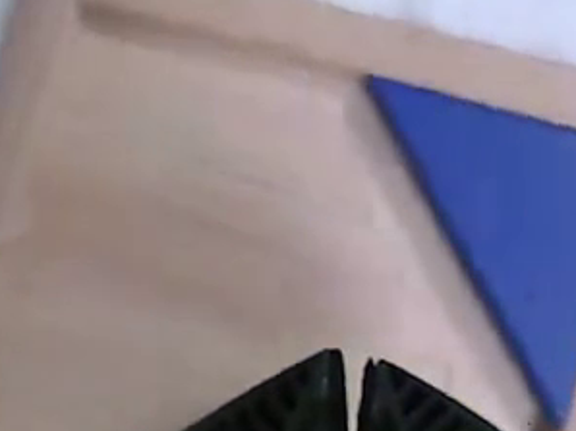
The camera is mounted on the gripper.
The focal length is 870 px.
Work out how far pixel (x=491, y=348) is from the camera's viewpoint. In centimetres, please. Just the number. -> 14.4
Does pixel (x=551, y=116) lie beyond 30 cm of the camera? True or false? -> False
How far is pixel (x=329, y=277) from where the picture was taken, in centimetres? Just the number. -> 14.9
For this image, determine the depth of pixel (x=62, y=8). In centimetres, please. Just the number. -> 15.8
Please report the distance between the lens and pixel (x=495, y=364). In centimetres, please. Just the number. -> 14.4
